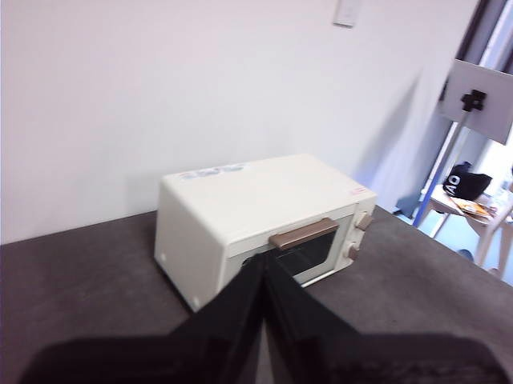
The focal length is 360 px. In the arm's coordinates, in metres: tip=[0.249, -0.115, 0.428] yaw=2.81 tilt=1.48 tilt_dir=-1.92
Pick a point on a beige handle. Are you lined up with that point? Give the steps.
Beige handle: at (285, 240)
Going straight down, the gripper lands: below the picture
Error right in the picture ≈ 0.067 m
Error up in the picture ≈ 0.359 m
Picture right, in the arm's axes = (cos(yaw), sin(yaw)) = (cos(2.81), sin(2.81)) = (-0.946, 0.326)
Picture up, in the arm's axes = (-sin(yaw), cos(yaw)) = (-0.326, -0.946)
Move = error right × picture right + error up × picture up = 0.067 × (-0.946, 0.326) + 0.359 × (-0.326, -0.946) = (-0.180, -0.318) m
Target = tip + move = (0.249, -0.115) + (-0.180, -0.318) = (0.069, -0.433) m
Length of the move = √((-0.180)² + (-0.318)²) = 0.365 m
Lined up (within 0.02 m)? 0.365 ≥ 0.02, so no
